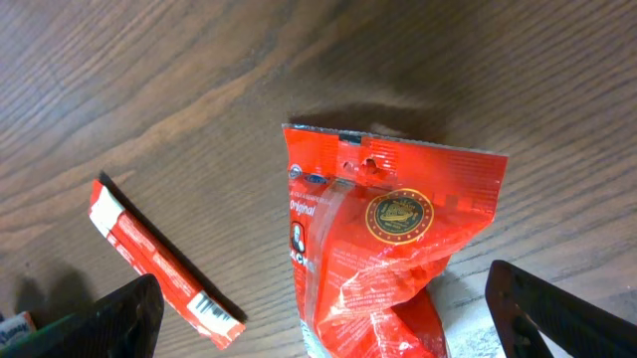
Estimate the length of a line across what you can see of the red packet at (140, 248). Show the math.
True span: about 15.1 cm
Edge pixels: (91, 199), (232, 340)
Apparent span = sqrt((232 - 91)^2 + (340 - 199)^2) = 199 px
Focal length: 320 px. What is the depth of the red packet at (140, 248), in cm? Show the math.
Distance from the camera = focal length * true span / apparent span = 320 * 15.1 / 199 = 24.3 cm
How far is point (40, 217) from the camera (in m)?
0.274
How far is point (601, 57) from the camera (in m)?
0.145
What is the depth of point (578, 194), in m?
0.156
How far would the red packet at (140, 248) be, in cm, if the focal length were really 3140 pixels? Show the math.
Distance from the camera = focal length * true span / apparent span = 3140 * 15.1 / 199 = 238.3 cm
